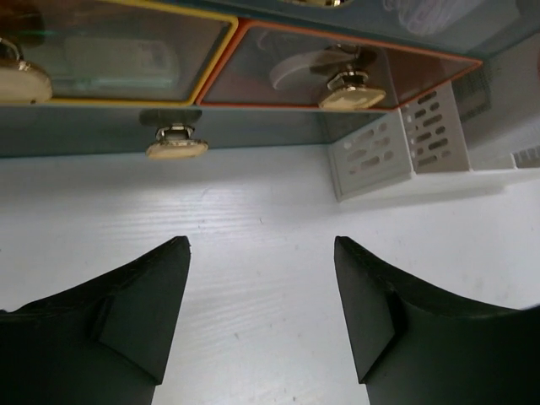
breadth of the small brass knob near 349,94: 3.1cm.
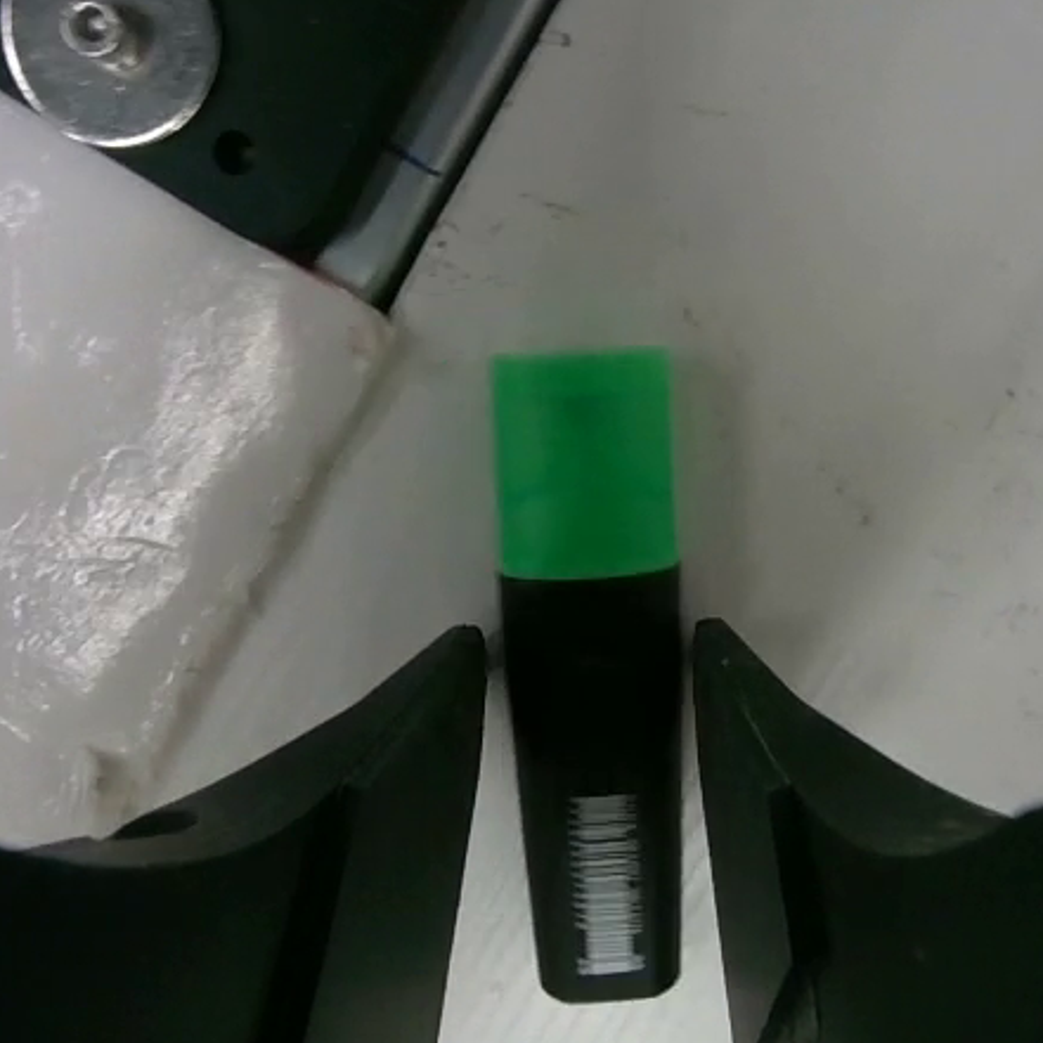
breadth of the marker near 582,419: 2.6cm.
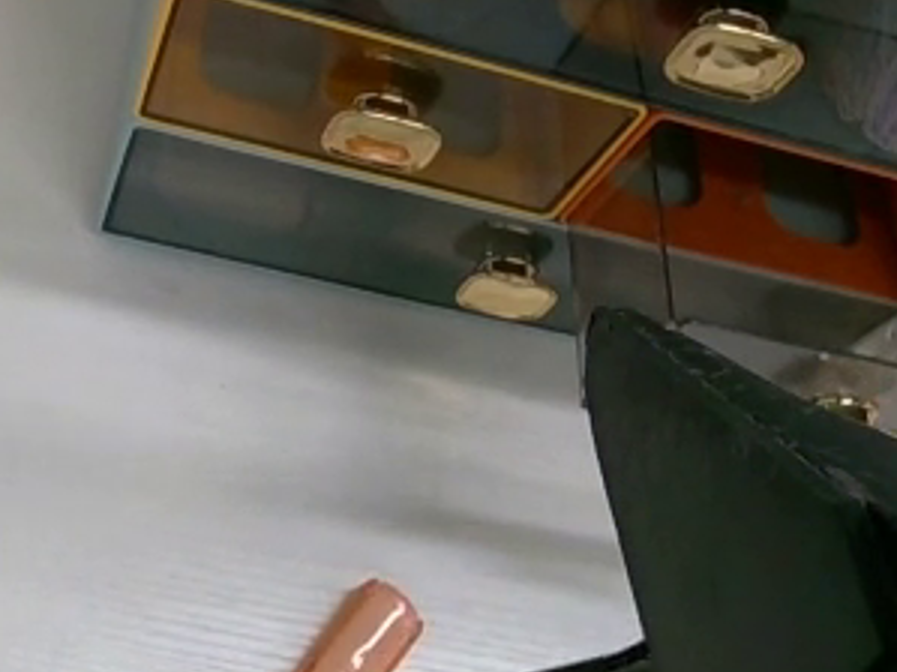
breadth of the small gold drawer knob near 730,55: 3.8cm.
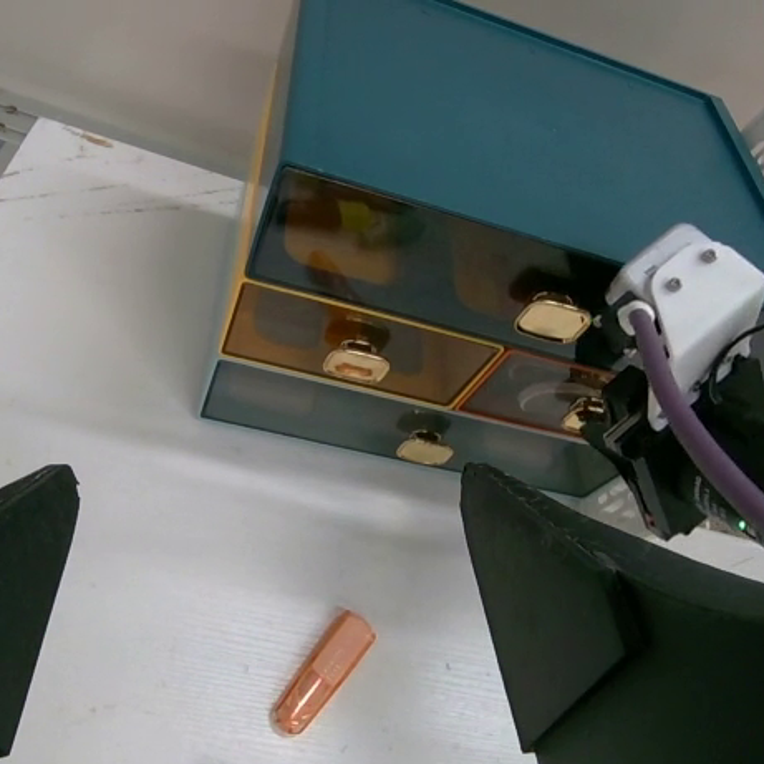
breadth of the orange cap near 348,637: 2.5cm.
